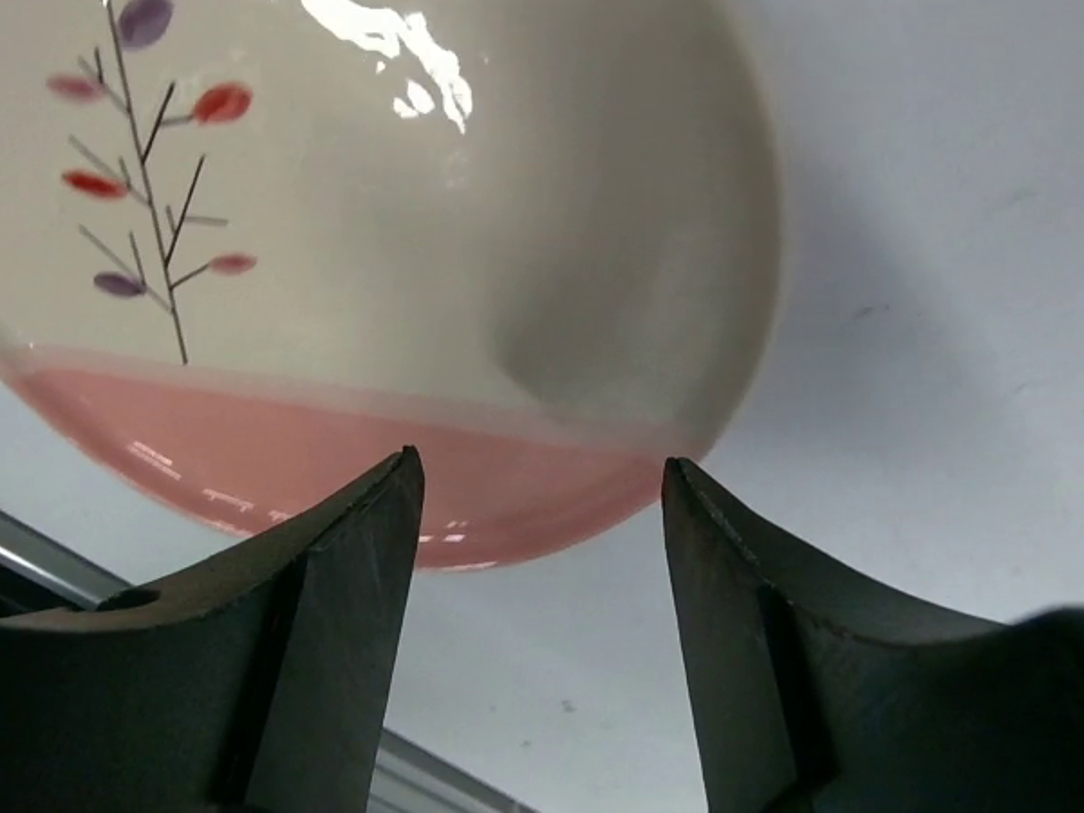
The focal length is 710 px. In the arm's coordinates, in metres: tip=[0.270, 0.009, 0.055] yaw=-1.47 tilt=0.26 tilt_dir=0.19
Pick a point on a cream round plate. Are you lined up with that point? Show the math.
Cream round plate: pixel (340, 206)
Where the gripper would land: (553, 343)
Gap right in the picture ≈ -0.051 m
Gap up in the picture ≈ 0.037 m
Picture right, in the arm's axes = (cos(yaw), sin(yaw)) = (cos(-1.47), sin(-1.47)) = (0.101, -0.995)
Picture up, in the arm's axes = (-sin(yaw), cos(yaw)) = (0.995, 0.101)
Move = gap right × picture right + gap up × picture up = -0.051 × (0.101, -0.995) + 0.037 × (0.995, 0.101) = (0.032, 0.054) m
Target = tip + move = (0.270, 0.009) + (0.032, 0.054) = (0.302, 0.063) m
Length of the move = √(0.032² + 0.054²) = 0.063 m
Lined up (within 0.02 m)? 0.063 ≥ 0.02, so no
